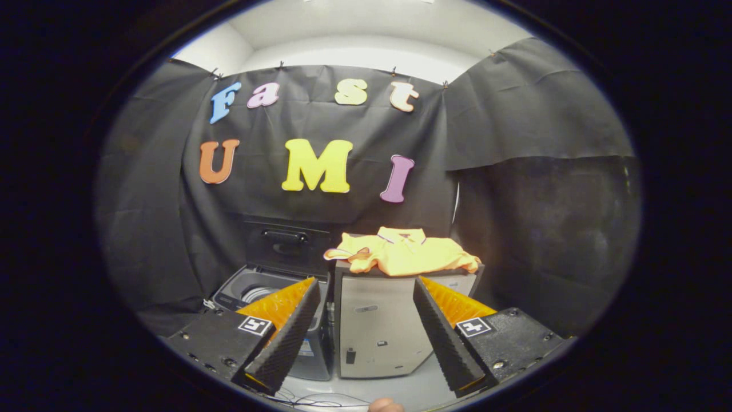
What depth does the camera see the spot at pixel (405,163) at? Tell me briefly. The spot at pixel (405,163) is at a depth of 0.97m.
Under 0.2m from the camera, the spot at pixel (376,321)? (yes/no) no
